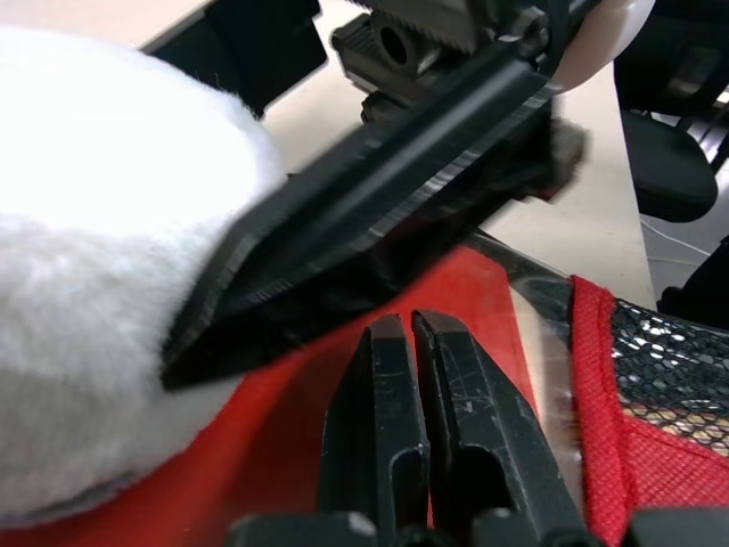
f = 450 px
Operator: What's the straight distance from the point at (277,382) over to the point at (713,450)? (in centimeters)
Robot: 10.0 cm
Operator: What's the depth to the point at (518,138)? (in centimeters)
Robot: 6.4 cm
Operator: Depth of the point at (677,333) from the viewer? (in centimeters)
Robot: 12.2 cm
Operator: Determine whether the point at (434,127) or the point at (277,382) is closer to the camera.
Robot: The point at (434,127)
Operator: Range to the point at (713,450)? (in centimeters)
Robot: 9.9 cm
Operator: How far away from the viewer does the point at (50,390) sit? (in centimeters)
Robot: 5.4 cm
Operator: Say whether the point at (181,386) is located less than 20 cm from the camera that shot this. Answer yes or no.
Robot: Yes
